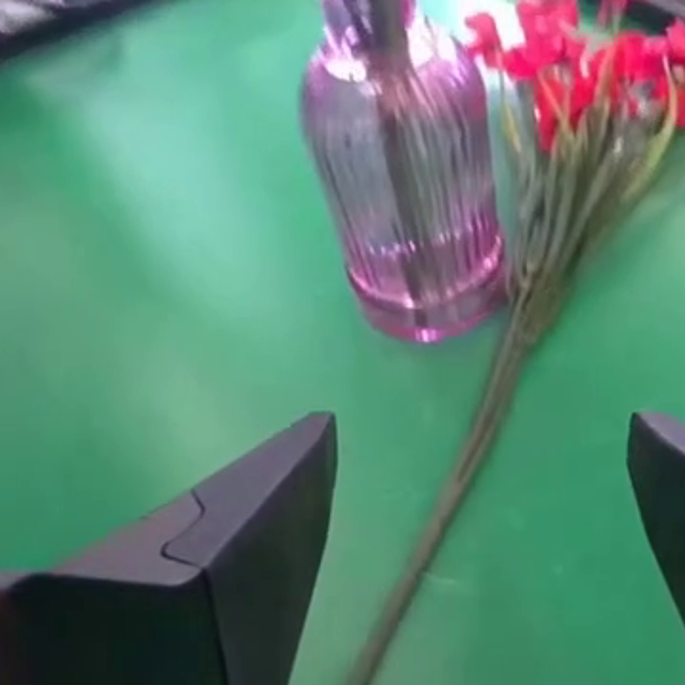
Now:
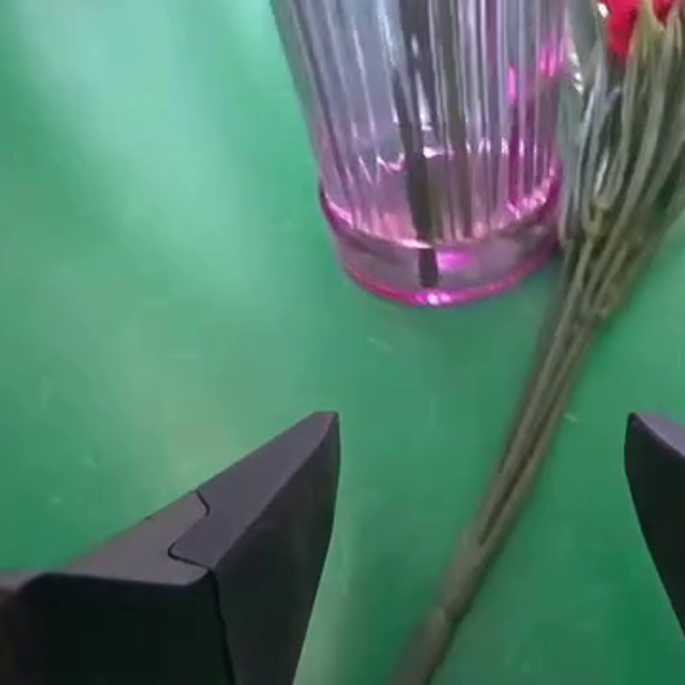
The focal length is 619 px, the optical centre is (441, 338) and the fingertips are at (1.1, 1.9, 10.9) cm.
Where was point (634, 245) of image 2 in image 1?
[554, 292]
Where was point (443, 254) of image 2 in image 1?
[429, 308]
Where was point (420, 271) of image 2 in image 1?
[415, 320]
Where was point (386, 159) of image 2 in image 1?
[387, 247]
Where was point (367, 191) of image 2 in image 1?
[377, 269]
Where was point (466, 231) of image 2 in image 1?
[441, 294]
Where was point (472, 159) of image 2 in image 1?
[440, 249]
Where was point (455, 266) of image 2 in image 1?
[438, 314]
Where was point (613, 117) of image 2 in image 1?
[540, 200]
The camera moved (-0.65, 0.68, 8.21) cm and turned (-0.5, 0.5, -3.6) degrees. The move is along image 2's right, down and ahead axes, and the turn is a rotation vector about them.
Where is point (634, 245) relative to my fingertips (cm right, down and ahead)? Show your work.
Same point in image 1: (554, 292)
Lens distortion: small
Corrected for the turn = (554, 292) rotated by (0.5, -0.5, 3.6) degrees = (551, 294)
Disparity in x = 551 - 634 = -83 px
Pixels from centre = 551 - 441 = 110 px
Depth = (focal length × move right - pixels from centre × move ahead) / disparity = (619 × (-0.65) - 110 × 8.21) / (-83) = (-402.35 - 903.1) / (-83) = -1305.45 / (-83) = 15.7 cm
Right of the camera = (x - centre x) × depth / focal length = (634 - 441) × 15.7 / 619 = 4.9 cm
Down from the camera = (y - centre y) × depth / focal length = (245 - 338) × 15.7 / 619 = -2.4 cm
From the fingertips = (right, down, depth) - fingertips = (4.9, -2.4, 15.7) - (1.1, 1.9, 10.9) = (3.8, -4.3, 4.8) cm
Would closing now pinch that exact spot? no
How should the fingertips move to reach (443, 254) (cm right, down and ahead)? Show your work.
Same point in image 1: (429, 308)
Lens distortion: small
Corrected for the turn = (429, 308) rotated by (0.5, -0.5, 3.6) degrees = (426, 302)
Disparity in y = 302 - 254 = 48 px
Pixels from centre = 302 - 338 = -36 px
Depth = (focal length × move down - pixels from centre × move ahead) / disparity = (619 × 0.68 - (-36) × 8.21) / 48 = (420.92 - (-295.56)) / 48 = 716.48 / 48 = 14.9 cm
Right of the camera = (x - centre x) × depth / focal length = (443 - 441) × 14.9 / 619 = 0.0 cm
Down from the camera = (y - centre y) × depth / focal length = (254 - 338) × 14.9 / 619 = -2.0 cm
From the fingertips = (right, down, depth) - fingertips = (0.0, -2.0, 14.9) - (1.1, 1.9, 10.9) = (-1.1, -3.9, 4.0) cm
Would closing now pinch that exact spot? no
